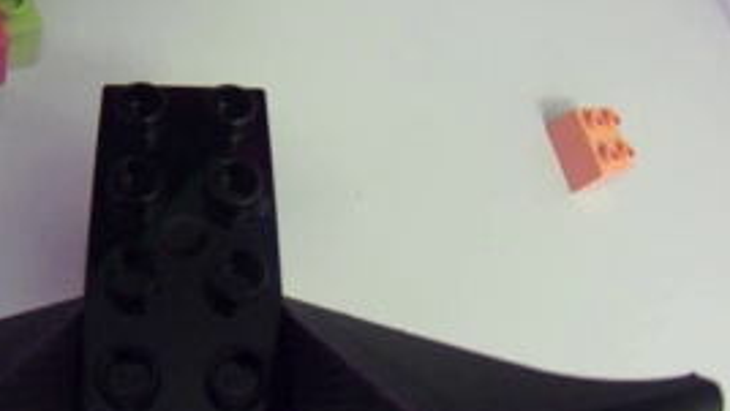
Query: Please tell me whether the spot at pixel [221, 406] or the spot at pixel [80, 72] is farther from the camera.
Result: spot at pixel [80, 72]
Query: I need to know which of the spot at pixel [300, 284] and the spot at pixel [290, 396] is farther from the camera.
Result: spot at pixel [300, 284]
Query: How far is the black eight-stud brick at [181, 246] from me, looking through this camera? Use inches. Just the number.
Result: 3.8
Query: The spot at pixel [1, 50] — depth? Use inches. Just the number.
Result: 4.5
